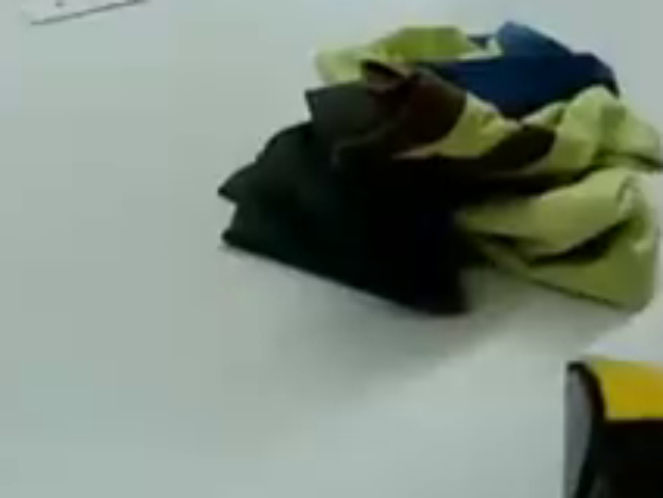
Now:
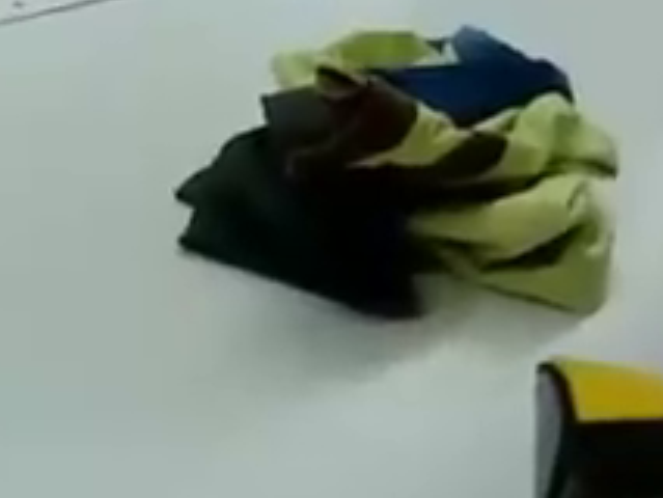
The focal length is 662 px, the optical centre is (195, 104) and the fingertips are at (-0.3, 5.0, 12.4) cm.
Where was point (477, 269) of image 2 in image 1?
[525, 264]
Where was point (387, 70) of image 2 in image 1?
[433, 63]
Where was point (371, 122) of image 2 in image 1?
[419, 113]
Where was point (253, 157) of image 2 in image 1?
[299, 152]
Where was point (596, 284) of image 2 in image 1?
[643, 280]
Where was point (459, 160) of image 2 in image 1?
[507, 152]
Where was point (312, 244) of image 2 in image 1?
[358, 239]
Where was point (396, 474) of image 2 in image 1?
[433, 470]
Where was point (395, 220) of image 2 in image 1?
[442, 215]
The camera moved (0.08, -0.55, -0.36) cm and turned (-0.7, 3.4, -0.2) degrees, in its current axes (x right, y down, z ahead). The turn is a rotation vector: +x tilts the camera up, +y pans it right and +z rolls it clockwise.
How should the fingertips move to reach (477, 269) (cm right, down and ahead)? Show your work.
In image 1: (525, 264)
Lens distortion: too large to triangulate
Depth ≈ 25.0 cm
Right of the camera ≈ 11.7 cm
Down from the camera ≈ 6.8 cm
From the fingertips = (right, down, depth) - fingertips = (11.7, 6.8, 25.0) - (-0.3, 5.0, 12.4) = (12.0, 1.8, 12.6) cm
Would closing now pinch that exact spot? no
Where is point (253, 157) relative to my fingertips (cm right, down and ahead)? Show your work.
In image 1: (299, 152)
Lens distortion: too large to triangulate
Depth ≈ 29.9 cm
Right of the camera = (x - centre x) × depth / focal length = (253 - 195) × 29.9 / 662 = 2.6 cm
Down from the camera = (y - centre y) × depth / focal length = (157 - 104) × 29.9 / 662 = 2.4 cm
From the fingertips = (right, down, depth) - fingertips = (2.6, 2.4, 29.9) - (-0.3, 5.0, 12.4) = (2.9, -2.6, 17.5) cm
Would closing now pinch that exact spot? no
